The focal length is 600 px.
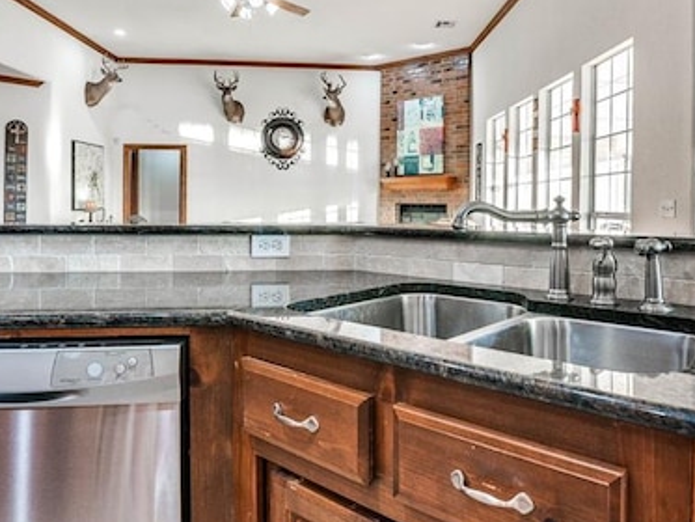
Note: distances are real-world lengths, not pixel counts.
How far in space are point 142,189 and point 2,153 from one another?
6.25ft

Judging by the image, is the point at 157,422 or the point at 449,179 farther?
the point at 449,179

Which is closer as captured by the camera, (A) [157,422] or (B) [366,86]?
(A) [157,422]

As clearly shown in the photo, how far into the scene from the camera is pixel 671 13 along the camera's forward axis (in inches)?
117

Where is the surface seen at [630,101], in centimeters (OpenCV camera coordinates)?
(176, -99, 351)

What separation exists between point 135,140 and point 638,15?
657 cm

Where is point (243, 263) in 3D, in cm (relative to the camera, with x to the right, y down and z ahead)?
(-33, 0, 200)

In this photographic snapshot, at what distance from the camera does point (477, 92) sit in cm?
692

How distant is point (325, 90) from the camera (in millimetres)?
7962

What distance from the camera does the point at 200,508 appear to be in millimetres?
1365

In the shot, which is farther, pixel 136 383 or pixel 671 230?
pixel 671 230

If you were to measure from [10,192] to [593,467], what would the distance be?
22.7ft

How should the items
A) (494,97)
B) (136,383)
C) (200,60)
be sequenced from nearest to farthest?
(136,383), (494,97), (200,60)

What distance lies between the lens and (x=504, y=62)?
5814 millimetres

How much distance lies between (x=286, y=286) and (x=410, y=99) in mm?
6590

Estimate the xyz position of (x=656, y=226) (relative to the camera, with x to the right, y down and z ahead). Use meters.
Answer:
(1.74, -0.19, 3.20)

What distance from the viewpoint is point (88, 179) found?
757 cm

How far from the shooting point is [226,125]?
813cm

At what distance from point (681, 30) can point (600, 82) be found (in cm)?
103

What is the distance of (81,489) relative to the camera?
1336mm

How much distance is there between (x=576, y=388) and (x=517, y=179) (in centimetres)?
537

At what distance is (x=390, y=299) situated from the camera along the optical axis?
167 centimetres

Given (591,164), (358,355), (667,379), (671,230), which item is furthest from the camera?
(591,164)
